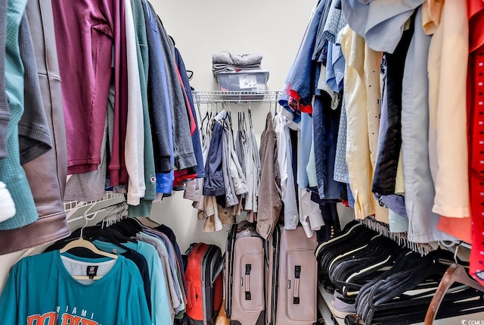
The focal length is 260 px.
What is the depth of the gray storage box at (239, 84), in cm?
179.3
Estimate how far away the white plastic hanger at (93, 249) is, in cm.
114.7
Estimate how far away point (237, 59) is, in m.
1.81
